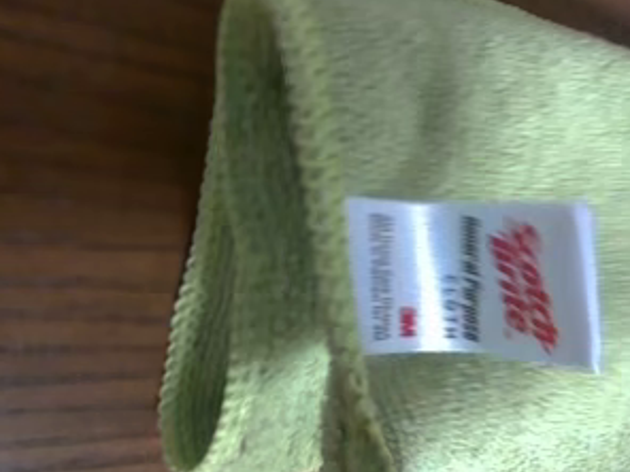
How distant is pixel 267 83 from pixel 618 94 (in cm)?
8.5

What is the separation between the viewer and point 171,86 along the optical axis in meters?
0.124

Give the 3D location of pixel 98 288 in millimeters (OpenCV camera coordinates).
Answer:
(-38, 9, 125)

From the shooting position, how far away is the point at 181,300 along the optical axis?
0.131m

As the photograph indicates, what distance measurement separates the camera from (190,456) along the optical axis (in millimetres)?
124

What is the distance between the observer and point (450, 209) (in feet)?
0.401

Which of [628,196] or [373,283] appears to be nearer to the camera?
[373,283]

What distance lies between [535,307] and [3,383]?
96mm

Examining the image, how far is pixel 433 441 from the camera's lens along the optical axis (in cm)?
12.5

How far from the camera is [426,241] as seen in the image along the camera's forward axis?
0.120m

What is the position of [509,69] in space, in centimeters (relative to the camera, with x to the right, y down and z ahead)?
(3.8, -3.2, 13.2)

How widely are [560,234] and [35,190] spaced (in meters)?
0.095

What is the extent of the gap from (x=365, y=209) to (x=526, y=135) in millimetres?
44

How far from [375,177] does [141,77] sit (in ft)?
0.143

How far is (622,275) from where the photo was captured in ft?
0.520

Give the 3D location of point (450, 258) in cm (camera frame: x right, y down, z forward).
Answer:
(2.4, 0.4, 12.2)

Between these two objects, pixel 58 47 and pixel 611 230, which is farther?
pixel 611 230

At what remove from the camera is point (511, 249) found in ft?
0.419

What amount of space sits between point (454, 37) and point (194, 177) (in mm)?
54

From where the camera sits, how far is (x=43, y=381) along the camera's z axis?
0.403ft
